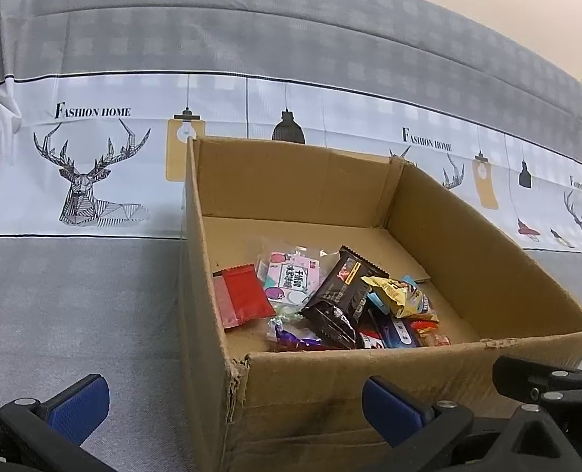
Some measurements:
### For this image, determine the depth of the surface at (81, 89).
Approximately 0.547 metres

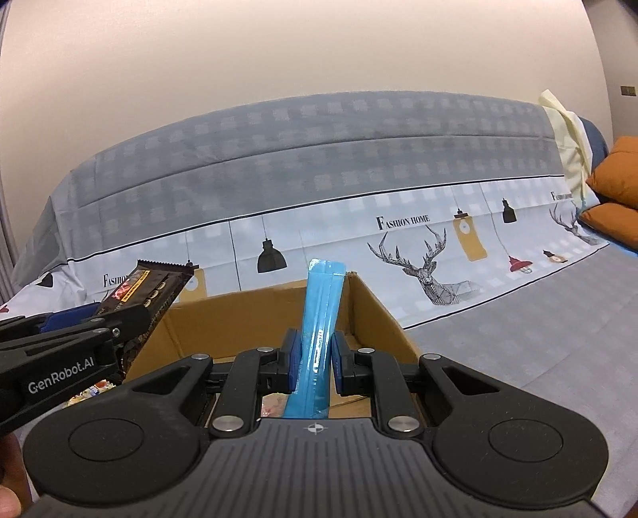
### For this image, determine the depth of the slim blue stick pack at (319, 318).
Approximately 0.150 metres

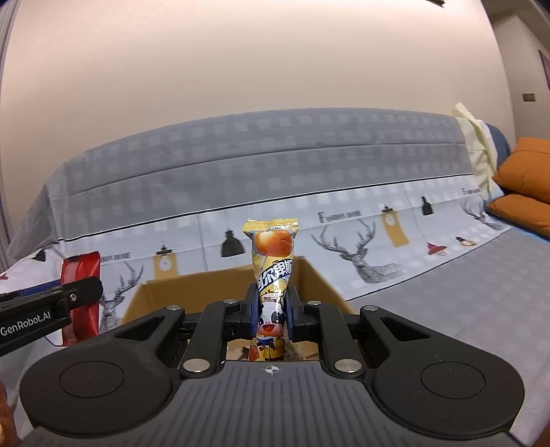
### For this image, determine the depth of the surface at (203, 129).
Approximately 0.634 metres

